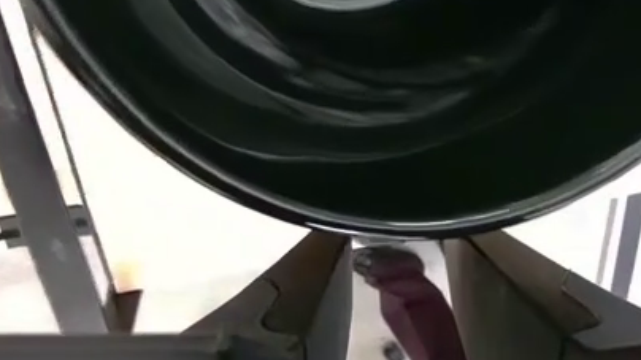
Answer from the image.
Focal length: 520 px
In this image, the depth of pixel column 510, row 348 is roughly seven centimetres.
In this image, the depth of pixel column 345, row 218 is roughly eight centimetres.
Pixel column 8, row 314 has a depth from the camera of thirty-four centimetres.
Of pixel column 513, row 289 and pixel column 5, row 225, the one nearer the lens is pixel column 513, row 289.
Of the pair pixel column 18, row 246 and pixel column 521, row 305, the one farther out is pixel column 18, row 246.
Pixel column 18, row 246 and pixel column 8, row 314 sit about five centimetres from each other.
